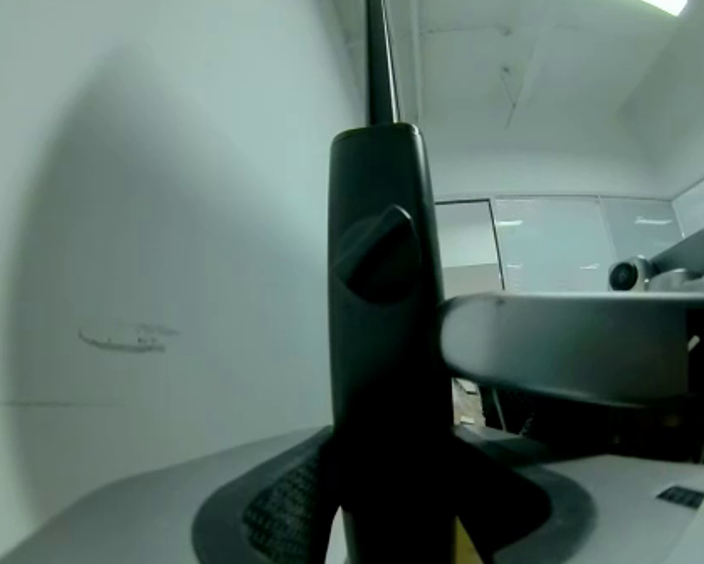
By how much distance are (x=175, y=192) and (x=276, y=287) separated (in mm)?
319

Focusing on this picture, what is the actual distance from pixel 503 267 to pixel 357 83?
2015 millimetres

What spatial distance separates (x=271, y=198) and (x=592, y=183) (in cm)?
280.0

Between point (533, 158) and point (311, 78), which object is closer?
point (311, 78)

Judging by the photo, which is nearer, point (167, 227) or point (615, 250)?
point (167, 227)

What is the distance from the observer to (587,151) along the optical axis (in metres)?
1.78

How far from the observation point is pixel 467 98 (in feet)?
6.74

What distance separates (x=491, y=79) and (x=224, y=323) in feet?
9.33

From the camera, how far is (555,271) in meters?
1.72

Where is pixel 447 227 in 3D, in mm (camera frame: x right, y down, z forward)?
(862, -512, 2192)

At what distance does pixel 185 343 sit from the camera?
0.35m

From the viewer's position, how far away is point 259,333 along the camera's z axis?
1.736 feet

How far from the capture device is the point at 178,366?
12.86 inches

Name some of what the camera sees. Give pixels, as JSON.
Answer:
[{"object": "knob", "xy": [377, 250]}]

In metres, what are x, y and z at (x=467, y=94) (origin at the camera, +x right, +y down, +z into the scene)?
(1.054, -1.858, 2.015)

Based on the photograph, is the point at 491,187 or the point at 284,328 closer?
the point at 284,328

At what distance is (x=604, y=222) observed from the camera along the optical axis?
5.384 ft

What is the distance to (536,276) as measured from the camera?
5.778ft
